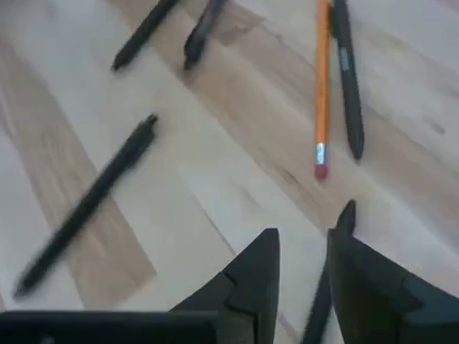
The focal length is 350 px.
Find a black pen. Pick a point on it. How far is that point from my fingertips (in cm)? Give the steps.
Where the fingertips would meet: pixel (304, 241), depth ~ 10.9 cm
Black pen: pixel (142, 137), depth ~ 24.1 cm
Ahead = object depth - fingertip depth = 24.1 - 10.9 = 13.2 cm
Right of the fingertips ~ -10.0 cm
Down from the fingertips ~ -5.0 cm
Distance = sqrt(ahead**2 + right**2 + down**2) = sqrt(13.2**2 + (-10.0)**2 + (-5.0)**2) = 17.3 cm
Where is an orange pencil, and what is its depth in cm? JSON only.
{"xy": [319, 108], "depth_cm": 22.4}
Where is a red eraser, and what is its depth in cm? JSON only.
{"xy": [319, 169], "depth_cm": 20.6}
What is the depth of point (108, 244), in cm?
21.8
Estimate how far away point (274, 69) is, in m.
0.250
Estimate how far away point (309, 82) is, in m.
0.239
